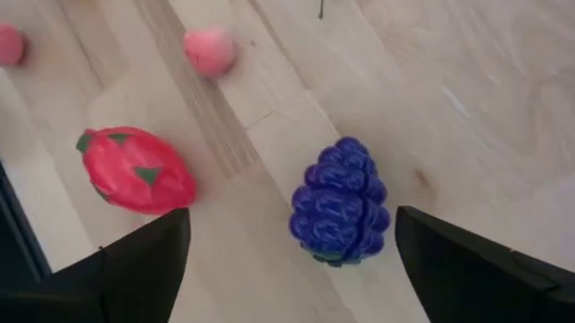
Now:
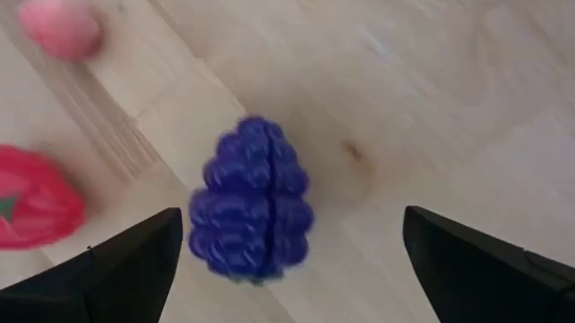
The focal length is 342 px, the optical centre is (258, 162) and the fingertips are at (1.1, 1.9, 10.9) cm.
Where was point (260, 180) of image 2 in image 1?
[355, 184]
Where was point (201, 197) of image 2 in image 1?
[303, 191]
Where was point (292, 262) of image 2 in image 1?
[371, 252]
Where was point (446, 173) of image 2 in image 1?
[498, 205]
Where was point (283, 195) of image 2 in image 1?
[370, 198]
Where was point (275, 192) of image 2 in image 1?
[365, 195]
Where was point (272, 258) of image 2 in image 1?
[359, 245]
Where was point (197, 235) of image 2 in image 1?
[298, 218]
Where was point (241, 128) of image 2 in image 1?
[340, 145]
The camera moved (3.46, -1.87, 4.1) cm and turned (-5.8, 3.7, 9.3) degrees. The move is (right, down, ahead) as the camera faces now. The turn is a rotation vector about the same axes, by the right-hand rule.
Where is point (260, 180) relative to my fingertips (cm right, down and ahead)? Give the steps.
Same point in image 1: (355, 184)
Lens distortion: small
Corrected for the turn = (355, 184) rotated by (5.8, -3.7, -9.3) degrees = (331, 135)
Parallax in x = 331 - 260 = 71 px
Pixels from centre = 331 - 258 = 73 px
Depth = (focal length · move right - pixels from centre · move ahead) / parallax = (342 · 3.46 - 73 · 4.1) / 71 = (1183.32 - 299.3) / 71 = 884.02 / 71 = 12.5 cm
Right of the camera = (x - centre x) · depth / focal length = (260 - 258) · 12.5 / 342 = 0.1 cm
Down from the camera = (y - centre y) · depth / focal length = (180 - 162) · 12.5 / 342 = 0.7 cm
Offset = (right, down, depth) - fingertips = (0.1, 0.7, 12.5) - (1.1, 1.9, 10.9) = (-1.0, -1.2, 1.6) cm
Between the fingers? no
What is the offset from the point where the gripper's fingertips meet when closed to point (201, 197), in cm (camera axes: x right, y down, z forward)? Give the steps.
Same point in image 1: (303, 191)
Lens distortion: small
Corrected for the turn = (303, 191) rotated by (5.8, -3.7, -9.3) degrees = (282, 151)
Parallax in x = 282 - 201 = 81 px
Pixels from centre = 282 - 258 = 24 px
Depth = (focal length · move right - pixels from centre · move ahead) / parallax = (342 · 3.46 - 24 · 4.1) / 81 = (1183.32 - 98.4) / 81 = 1084.92 / 81 = 13.4 cm
Right of the camera = (x - centre x) · depth / focal length = (201 - 258) · 13.4 / 342 = -2.2 cm
Down from the camera = (y - centre y) · depth / focal length = (197 - 162) · 13.4 / 342 = 1.4 cm
Offset = (right, down, depth) - fingertips = (-2.2, 1.4, 13.4) - (1.1, 1.9, 10.9) = (-3.3, -0.5, 2.5) cm
Between the fingers? no
